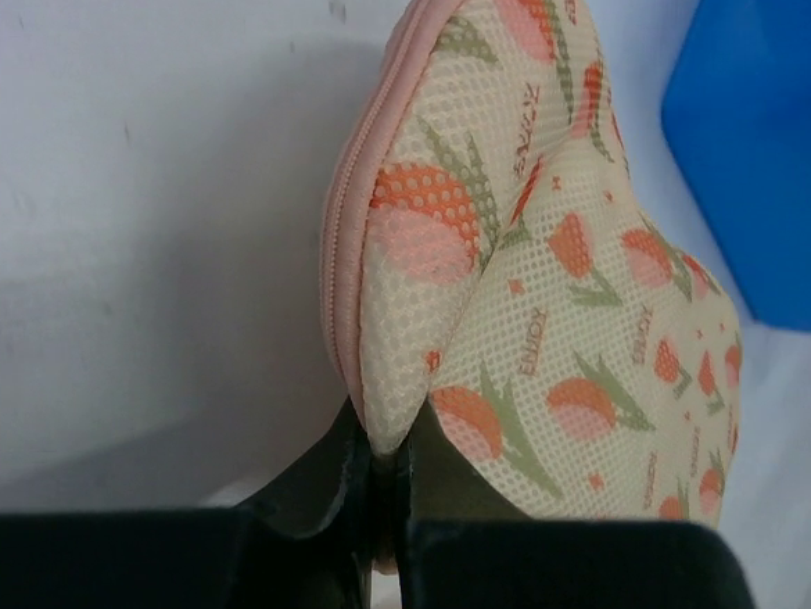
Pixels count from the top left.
Please report the distance between the fingertips and the zipper @ (x=340, y=242). No need to be exact. approximately 6 centimetres
